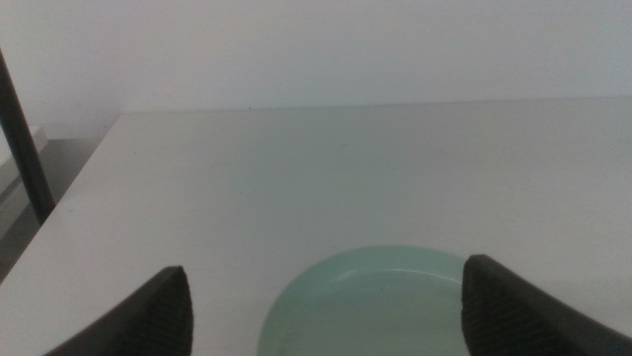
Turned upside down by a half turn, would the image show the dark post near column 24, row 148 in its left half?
no
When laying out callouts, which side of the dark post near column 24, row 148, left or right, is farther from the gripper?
left
